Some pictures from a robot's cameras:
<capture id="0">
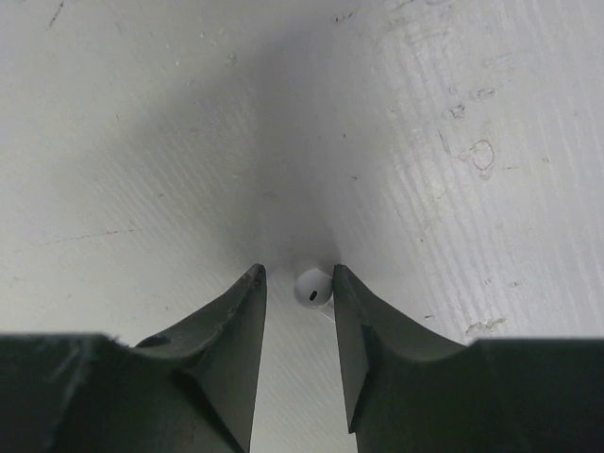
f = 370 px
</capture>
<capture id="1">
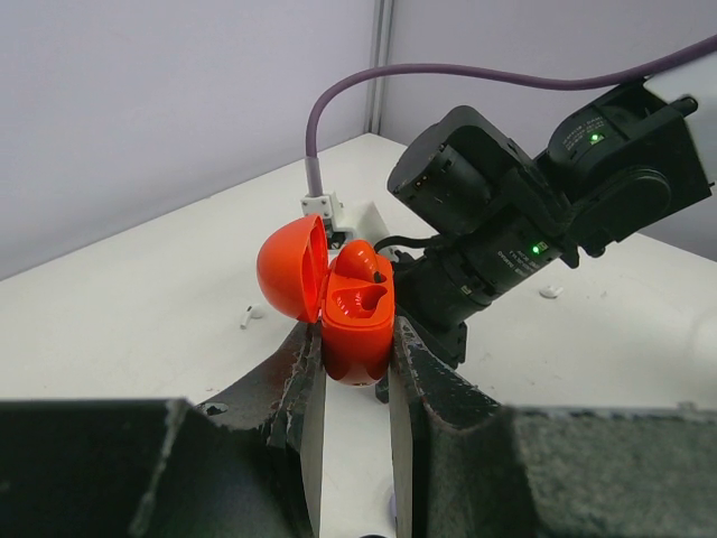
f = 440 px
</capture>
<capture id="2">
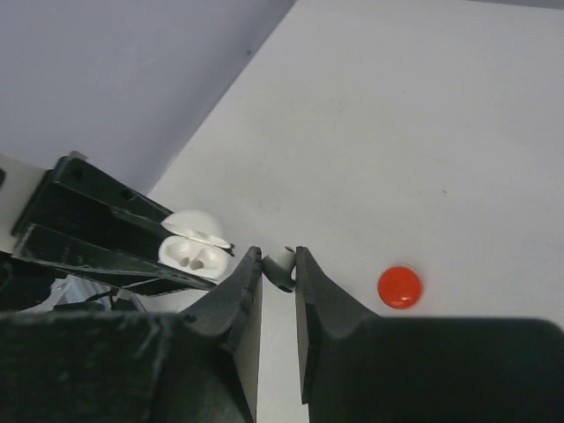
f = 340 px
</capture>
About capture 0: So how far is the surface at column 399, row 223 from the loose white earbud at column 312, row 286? That's roughly 4.4 cm.
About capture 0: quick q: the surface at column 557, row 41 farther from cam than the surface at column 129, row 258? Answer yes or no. no
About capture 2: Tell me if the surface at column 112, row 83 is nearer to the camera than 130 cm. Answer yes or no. yes
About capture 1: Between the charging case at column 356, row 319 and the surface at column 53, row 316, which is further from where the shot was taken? The surface at column 53, row 316, I'd say.
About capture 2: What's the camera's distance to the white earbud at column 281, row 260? 13.9 cm from the camera.
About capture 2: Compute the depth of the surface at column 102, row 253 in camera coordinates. Approximately 22.3 cm.
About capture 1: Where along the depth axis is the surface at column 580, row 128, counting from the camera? That's 26.7 cm.
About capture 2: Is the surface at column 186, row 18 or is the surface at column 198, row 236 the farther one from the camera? the surface at column 186, row 18
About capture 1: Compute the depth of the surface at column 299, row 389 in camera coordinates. Around 8.5 cm.
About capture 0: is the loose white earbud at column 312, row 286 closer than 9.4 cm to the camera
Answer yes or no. no
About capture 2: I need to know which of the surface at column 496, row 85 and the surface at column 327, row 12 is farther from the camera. Probably the surface at column 327, row 12.
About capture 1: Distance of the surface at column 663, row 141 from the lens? I'd estimate 23.0 cm.
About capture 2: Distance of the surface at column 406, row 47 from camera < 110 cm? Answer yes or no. yes
